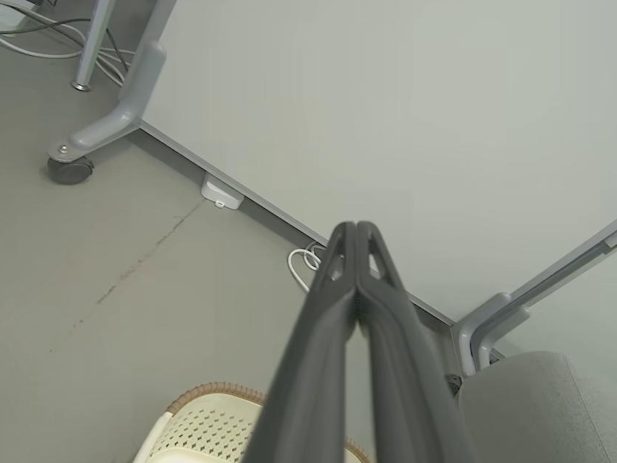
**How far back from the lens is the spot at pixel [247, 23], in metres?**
0.64 metres

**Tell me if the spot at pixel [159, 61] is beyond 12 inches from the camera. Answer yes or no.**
yes

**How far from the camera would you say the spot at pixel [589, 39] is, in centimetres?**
51 centimetres

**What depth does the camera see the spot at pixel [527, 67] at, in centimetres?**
56 centimetres

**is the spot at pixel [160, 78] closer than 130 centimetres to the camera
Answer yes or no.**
yes

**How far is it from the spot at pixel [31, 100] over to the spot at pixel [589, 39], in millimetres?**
1071 millimetres

